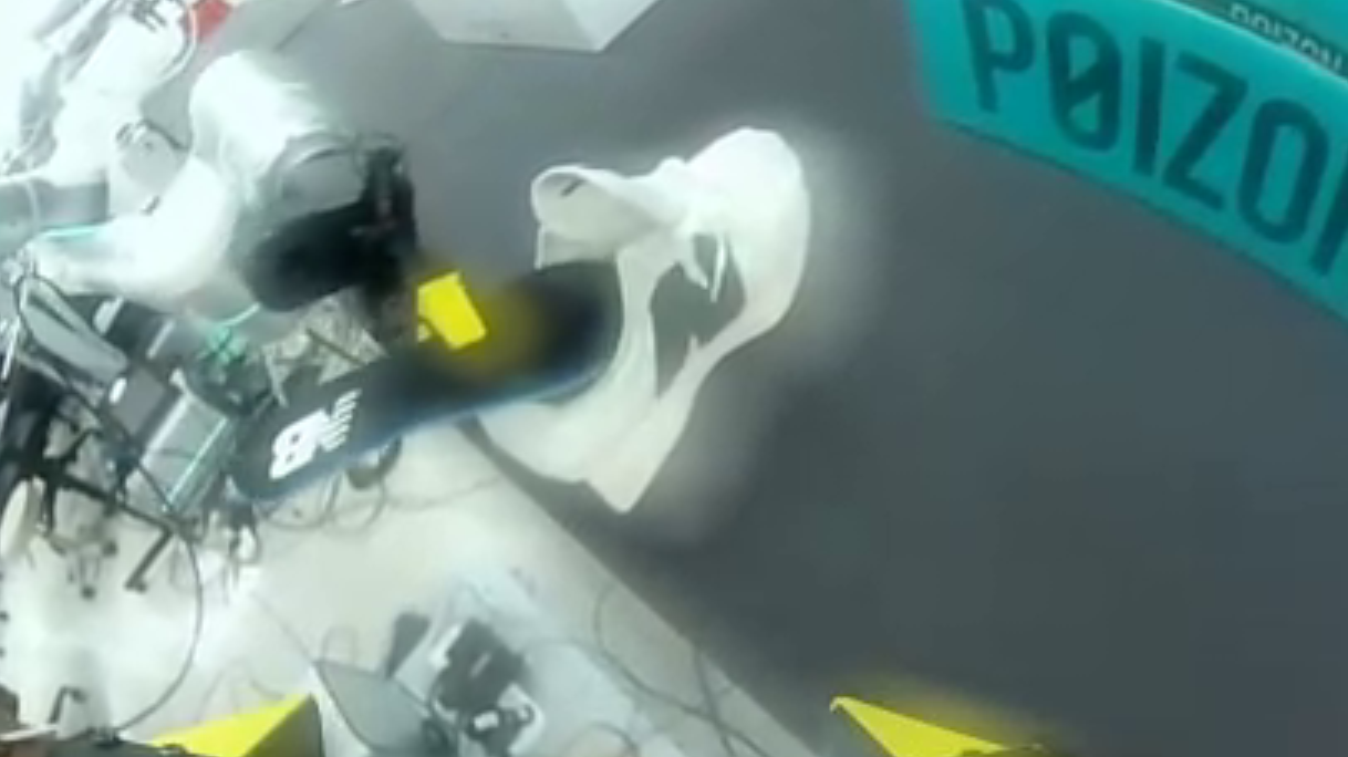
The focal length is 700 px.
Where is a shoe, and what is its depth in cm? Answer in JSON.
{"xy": [705, 240], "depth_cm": 39.0}
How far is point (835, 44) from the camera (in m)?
0.52
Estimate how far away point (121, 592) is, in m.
2.26
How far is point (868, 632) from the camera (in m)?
0.33
